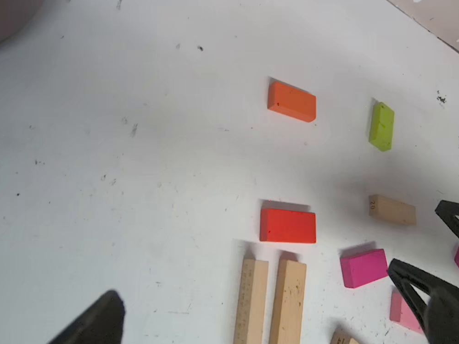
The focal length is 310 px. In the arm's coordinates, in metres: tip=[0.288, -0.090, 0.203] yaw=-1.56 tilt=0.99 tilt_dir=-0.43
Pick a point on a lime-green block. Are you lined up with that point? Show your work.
Lime-green block: at (383, 114)
Spot straight below the gripper: (140, 278)
Offset right in the picture: about 0.294 m
Offset up in the picture: about 0.194 m
Picture right, in the arm's axes = (cos(yaw), sin(yaw)) = (cos(-1.56), sin(-1.56)) = (0.011, -1.000)
Picture up, in the arm's axes = (-sin(yaw), cos(yaw)) = (1.000, 0.011)
Move = offset right * picture right + offset up * picture up = 0.294 * (0.011, -1.000) + 0.194 * (1.000, 0.011) = (0.197, -0.292) m
Target = tip + move = (0.288, -0.090) + (0.197, -0.292) = (0.485, -0.382) m
Length of the move = sqrt(0.197^2 + (-0.292)^2) = 0.352 m
Lined up (within 0.02 m)? 0.352 >= 0.02, so no
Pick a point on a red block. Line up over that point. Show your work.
Red block: at (291, 227)
Spot straight below the gripper: (140, 278)
Offset right in the picture: about 0.134 m
Offset up in the picture: about 0.042 m
Picture right, in the arm's axes = (cos(yaw), sin(yaw)) = (cos(-1.56), sin(-1.56)) = (0.011, -1.000)
Picture up, in the arm's axes = (-sin(yaw), cos(yaw)) = (1.000, 0.011)
Move = offset right * picture right + offset up * picture up = 0.134 * (0.011, -1.000) + 0.042 * (1.000, 0.011) = (0.043, -0.134) m
Target = tip + move = (0.288, -0.090) + (0.043, -0.134) = (0.331, -0.224) m
Length of the move = sqrt(0.043^2 + (-0.134)^2) = 0.141 m
Lined up to begin with (within 0.02 m)? 0.141 >= 0.02, so no
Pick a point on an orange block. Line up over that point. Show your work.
Orange block: at (291, 102)
Spot straight below the gripper: (140, 278)
Offset right in the picture: about 0.135 m
Offset up in the picture: about 0.170 m
Picture right, in the arm's axes = (cos(yaw), sin(yaw)) = (cos(-1.56), sin(-1.56)) = (0.011, -1.000)
Picture up, in the arm's axes = (-sin(yaw), cos(yaw)) = (1.000, 0.011)
Move = offset right * picture right + offset up * picture up = 0.135 * (0.011, -1.000) + 0.170 * (1.000, 0.011) = (0.171, -0.133) m
Target = tip + move = (0.288, -0.090) + (0.171, -0.133) = (0.459, -0.223) m
Length of the move = sqrt(0.171^2 + (-0.133)^2) = 0.217 m
Lined up to begin with (within 0.02 m)? 0.217 >= 0.02, so no
